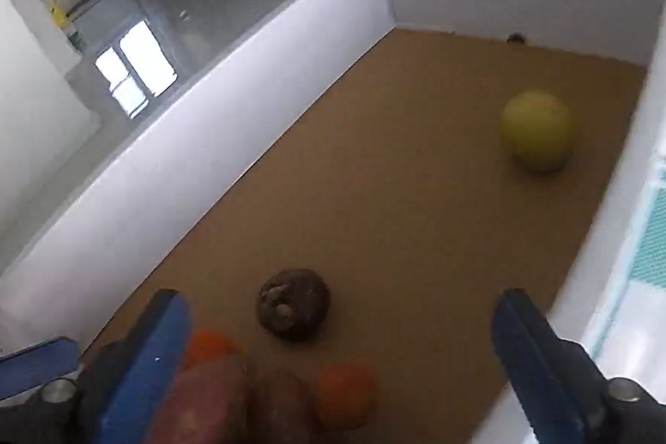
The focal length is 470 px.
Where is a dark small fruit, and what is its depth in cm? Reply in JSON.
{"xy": [295, 301], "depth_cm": 24.5}
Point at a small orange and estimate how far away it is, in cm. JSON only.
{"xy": [345, 390], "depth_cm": 19.5}
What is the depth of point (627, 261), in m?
0.126
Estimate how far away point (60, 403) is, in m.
0.066
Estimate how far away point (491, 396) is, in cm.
19.6
